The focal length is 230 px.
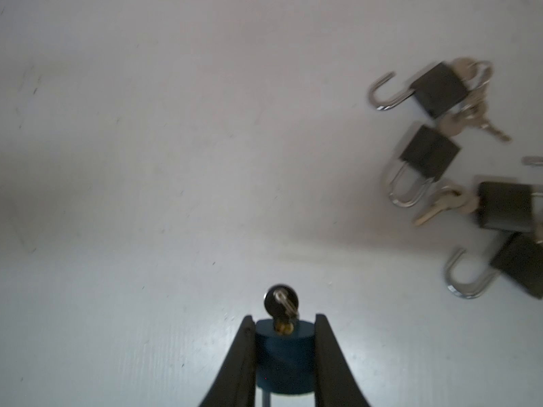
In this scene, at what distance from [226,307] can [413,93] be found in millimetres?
229

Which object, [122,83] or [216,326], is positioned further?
[122,83]

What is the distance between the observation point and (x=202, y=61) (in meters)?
0.231

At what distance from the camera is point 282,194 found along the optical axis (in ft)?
0.654

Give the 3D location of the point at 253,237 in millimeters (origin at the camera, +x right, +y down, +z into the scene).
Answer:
(-15, 28, 203)

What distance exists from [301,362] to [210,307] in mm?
149

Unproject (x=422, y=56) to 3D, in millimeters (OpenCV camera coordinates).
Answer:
(125, -114, 178)

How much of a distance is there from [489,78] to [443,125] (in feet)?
0.168

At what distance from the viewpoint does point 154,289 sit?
0.224 metres

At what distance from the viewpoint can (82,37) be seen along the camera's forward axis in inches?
10.76

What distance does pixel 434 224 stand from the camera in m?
0.168

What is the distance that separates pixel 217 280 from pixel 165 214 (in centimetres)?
7.8

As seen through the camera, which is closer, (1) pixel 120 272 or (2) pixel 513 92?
(2) pixel 513 92

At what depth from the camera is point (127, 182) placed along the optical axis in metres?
0.241

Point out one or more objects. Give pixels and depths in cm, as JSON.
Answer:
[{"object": "blue padlock", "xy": [285, 355], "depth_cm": 7.8}, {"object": "table", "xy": [129, 177], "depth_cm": 24.1}]

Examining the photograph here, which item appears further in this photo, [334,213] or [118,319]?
[118,319]

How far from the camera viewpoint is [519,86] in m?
0.159

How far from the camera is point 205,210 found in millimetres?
217
